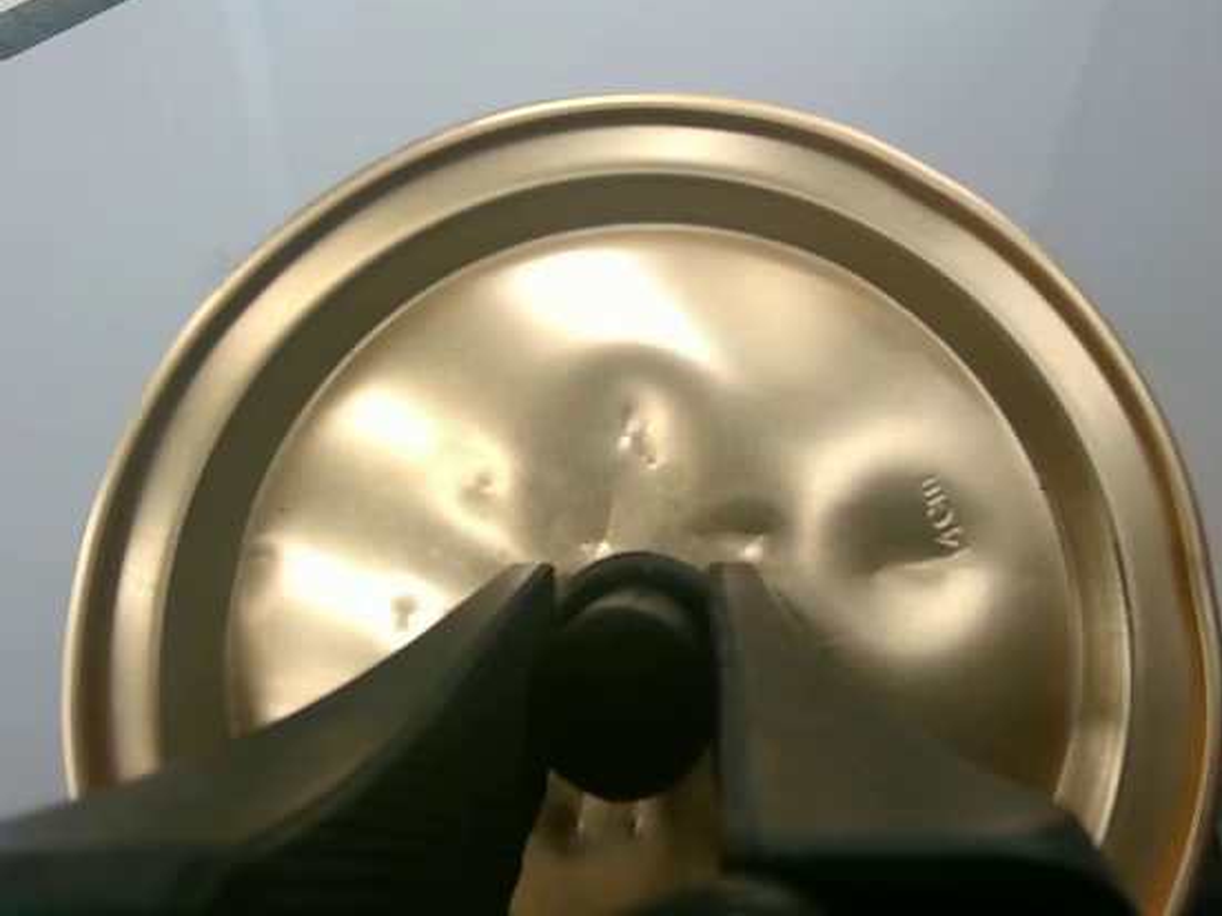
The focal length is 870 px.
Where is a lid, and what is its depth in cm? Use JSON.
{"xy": [697, 329], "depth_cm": 14.8}
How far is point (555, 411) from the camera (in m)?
0.15
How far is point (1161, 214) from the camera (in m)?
0.63
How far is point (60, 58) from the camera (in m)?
0.40
